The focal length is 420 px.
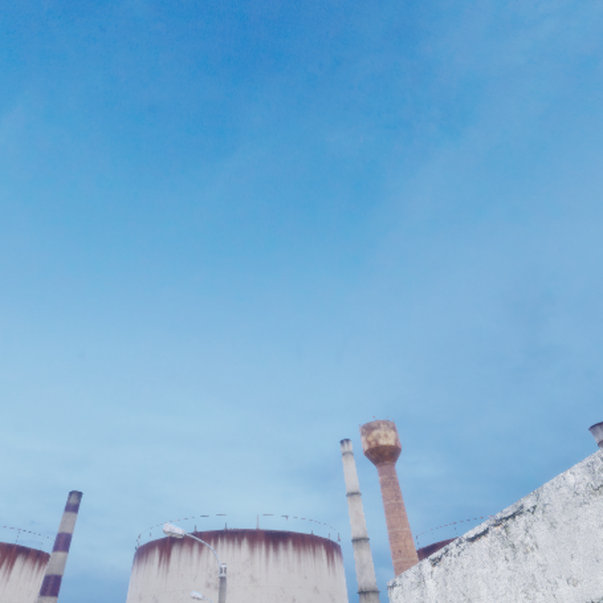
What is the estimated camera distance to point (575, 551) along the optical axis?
7094 mm

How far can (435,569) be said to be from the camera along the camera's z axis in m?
11.7

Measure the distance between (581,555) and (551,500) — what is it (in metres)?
0.78

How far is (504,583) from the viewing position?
29.0 feet

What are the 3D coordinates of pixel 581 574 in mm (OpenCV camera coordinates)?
(4049, 3962, 7007)

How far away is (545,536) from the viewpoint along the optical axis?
773 cm

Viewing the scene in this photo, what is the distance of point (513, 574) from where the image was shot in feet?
28.1

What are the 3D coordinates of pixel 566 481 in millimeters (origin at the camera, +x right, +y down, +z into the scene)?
(4039, 2731, 7233)

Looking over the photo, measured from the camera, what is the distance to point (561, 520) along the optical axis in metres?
7.37

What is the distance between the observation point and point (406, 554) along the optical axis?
2987 inches

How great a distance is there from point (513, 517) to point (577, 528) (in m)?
1.61

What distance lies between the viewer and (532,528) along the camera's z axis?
8045 mm

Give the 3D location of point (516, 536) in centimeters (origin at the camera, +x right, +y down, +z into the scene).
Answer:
(381, 419, 847)

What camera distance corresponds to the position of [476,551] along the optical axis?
385 inches

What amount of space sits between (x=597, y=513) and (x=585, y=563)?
858mm
